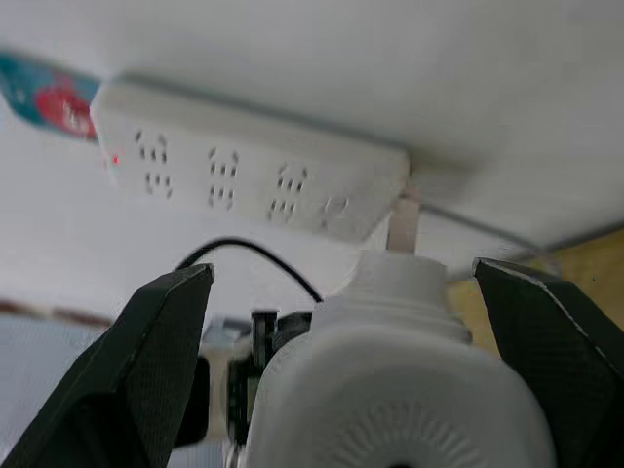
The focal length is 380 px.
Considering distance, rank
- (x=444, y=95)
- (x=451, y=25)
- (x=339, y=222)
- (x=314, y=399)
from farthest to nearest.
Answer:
(x=339, y=222), (x=444, y=95), (x=451, y=25), (x=314, y=399)

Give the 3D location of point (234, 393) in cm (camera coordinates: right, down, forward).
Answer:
(-3.6, 7.5, 17.9)

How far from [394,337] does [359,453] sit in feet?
0.069

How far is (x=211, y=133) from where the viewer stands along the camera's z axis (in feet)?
0.692

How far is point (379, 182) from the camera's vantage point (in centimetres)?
23.1

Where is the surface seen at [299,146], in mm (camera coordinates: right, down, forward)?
(-7, -51, 222)

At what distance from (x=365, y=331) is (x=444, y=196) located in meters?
0.230

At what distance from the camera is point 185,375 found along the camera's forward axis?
0.081 metres

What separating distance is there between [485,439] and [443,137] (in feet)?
0.632

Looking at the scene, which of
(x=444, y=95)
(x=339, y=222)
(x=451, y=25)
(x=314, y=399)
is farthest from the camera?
(x=339, y=222)

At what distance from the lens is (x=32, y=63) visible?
7.87 inches

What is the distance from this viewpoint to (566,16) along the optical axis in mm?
154

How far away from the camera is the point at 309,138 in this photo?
22.5 cm

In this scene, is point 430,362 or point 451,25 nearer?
point 430,362

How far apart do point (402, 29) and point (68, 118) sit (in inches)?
8.13

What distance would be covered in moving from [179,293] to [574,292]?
0.077 metres

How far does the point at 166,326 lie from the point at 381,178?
0.585 ft

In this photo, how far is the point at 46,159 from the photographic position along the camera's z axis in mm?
275

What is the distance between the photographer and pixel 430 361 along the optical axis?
6.9 centimetres

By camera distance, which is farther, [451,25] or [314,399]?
[451,25]

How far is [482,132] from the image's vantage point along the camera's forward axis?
0.221 metres

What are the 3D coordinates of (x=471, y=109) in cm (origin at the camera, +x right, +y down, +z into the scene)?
(8.7, -6.8, 20.7)

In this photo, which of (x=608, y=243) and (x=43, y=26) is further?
(x=608, y=243)
